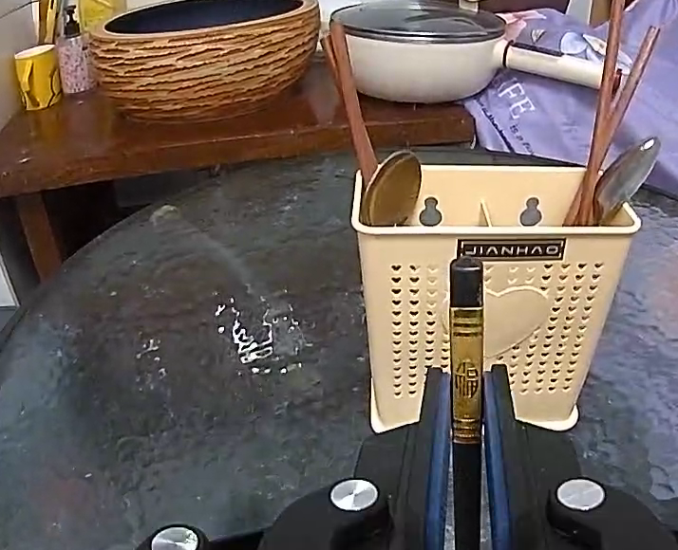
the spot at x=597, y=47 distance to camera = 80.0 centimetres
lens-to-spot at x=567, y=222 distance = 32.5 centimetres
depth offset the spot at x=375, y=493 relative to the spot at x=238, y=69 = -69.8 centimetres
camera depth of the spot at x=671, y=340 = 41.2 centimetres
